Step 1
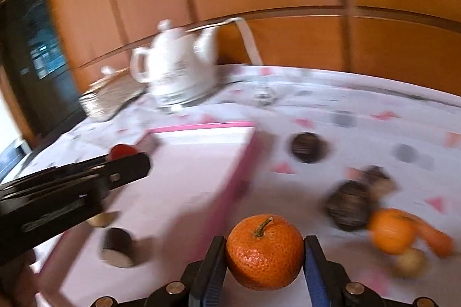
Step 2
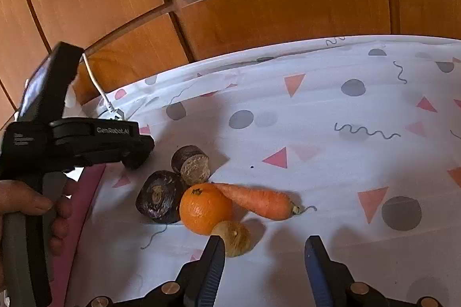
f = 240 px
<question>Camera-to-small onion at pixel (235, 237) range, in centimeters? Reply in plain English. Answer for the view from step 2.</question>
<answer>Somewhere near 15.4 cm.</answer>
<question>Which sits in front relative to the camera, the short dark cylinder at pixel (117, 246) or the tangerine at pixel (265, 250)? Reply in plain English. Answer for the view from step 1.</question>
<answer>The tangerine is closer to the camera.</answer>
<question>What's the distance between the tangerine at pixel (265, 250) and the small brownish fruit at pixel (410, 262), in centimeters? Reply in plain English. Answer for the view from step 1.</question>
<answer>Roughly 13.2 cm in a straight line.</answer>
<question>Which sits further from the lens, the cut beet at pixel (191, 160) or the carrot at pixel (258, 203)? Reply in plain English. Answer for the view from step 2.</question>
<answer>The cut beet is farther.</answer>
